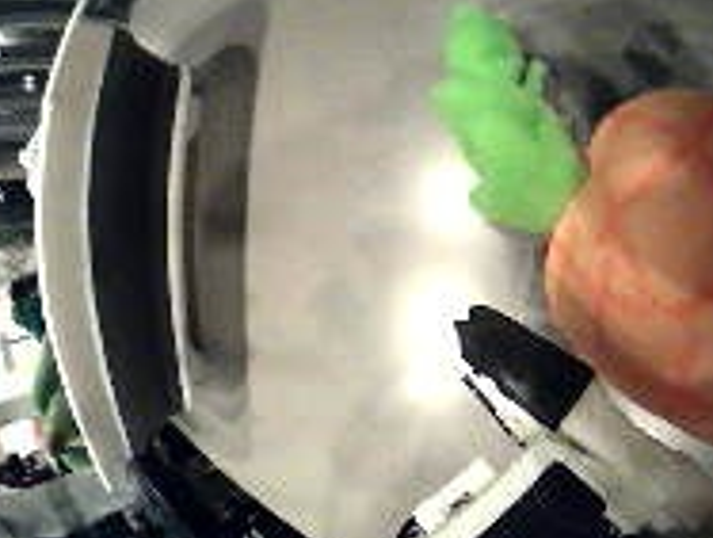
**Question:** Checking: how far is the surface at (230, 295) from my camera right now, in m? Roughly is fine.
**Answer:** 0.20

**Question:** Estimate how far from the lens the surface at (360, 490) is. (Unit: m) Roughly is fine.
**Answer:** 0.15

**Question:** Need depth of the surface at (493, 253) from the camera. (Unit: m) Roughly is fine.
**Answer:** 0.11

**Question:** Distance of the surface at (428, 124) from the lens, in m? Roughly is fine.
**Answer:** 0.12

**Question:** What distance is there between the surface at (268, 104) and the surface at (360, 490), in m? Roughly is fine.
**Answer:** 0.26

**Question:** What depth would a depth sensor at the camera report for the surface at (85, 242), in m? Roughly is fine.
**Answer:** 0.13

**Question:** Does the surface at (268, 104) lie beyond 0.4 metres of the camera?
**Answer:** No

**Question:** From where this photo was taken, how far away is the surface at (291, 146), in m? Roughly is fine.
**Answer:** 0.16

